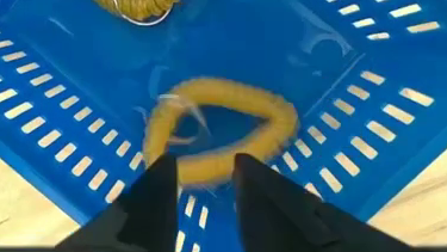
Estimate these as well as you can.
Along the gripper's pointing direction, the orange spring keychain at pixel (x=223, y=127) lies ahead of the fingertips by 2 inches.
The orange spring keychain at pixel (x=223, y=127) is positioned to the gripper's right.
